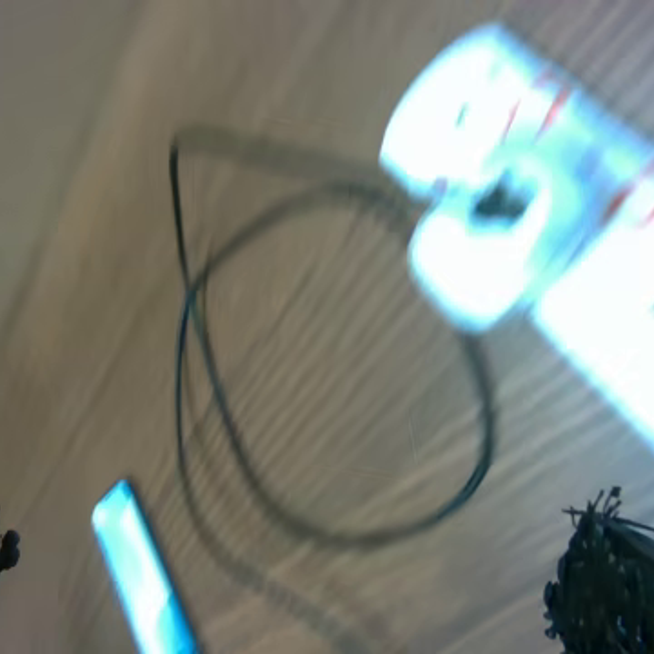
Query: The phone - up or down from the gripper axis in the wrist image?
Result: down
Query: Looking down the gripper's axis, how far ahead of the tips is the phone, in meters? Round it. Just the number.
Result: 0.25
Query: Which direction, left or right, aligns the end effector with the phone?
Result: left
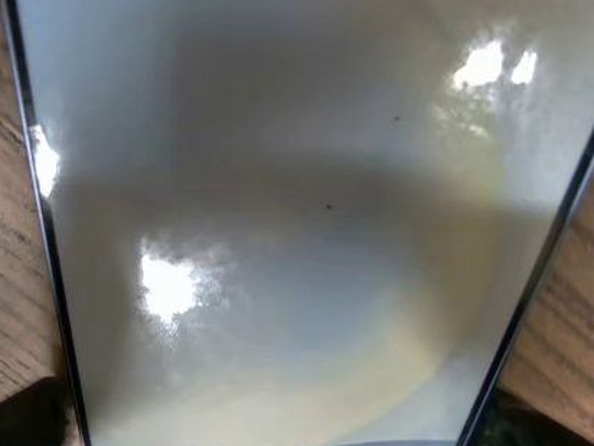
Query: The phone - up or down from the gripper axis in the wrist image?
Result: up
